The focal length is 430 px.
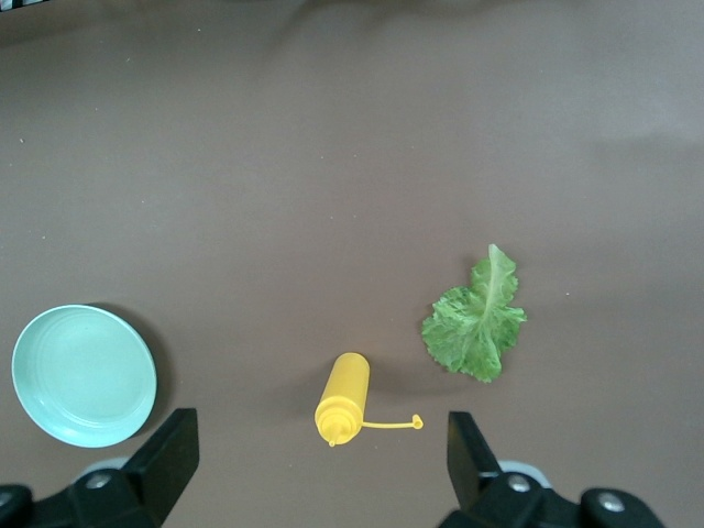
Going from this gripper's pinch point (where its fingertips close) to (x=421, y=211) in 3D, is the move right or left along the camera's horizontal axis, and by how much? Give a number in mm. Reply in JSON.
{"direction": "right", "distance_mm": 92}

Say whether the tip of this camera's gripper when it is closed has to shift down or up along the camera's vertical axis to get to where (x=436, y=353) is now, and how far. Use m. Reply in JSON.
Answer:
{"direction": "down", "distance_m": 0.052}

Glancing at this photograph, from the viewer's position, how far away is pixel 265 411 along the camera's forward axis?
572mm

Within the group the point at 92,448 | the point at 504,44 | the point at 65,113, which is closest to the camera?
the point at 504,44

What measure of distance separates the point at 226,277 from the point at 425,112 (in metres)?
0.32

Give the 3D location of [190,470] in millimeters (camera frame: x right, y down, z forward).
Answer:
(-55, 69, 142)

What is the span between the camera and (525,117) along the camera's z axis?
497mm

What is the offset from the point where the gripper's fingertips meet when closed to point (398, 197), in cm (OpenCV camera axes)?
(6.4, -14.3, 35.6)

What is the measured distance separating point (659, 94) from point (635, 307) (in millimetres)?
250

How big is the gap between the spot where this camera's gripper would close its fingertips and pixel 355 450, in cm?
44.8

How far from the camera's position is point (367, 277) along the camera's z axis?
1.761ft

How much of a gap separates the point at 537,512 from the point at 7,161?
0.70 meters

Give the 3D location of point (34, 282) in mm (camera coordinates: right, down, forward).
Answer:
(-433, 22, 570)

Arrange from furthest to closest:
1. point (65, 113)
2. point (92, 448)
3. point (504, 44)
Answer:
1. point (92, 448)
2. point (65, 113)
3. point (504, 44)

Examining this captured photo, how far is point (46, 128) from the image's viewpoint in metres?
0.54

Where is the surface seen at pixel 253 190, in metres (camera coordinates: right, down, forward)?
(-0.127, -0.094, 0.532)

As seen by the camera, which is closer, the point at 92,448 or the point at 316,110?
the point at 316,110

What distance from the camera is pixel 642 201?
500 millimetres

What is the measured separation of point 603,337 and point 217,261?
496mm

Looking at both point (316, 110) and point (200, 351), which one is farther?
point (200, 351)

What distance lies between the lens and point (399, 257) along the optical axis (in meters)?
0.53

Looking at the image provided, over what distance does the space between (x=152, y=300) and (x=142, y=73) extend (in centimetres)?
28.8

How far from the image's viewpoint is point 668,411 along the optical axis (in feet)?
1.75

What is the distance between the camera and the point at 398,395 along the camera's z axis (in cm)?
55.6

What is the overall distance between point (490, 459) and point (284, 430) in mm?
505

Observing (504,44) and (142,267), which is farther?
(142,267)

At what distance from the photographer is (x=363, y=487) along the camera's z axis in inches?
22.72
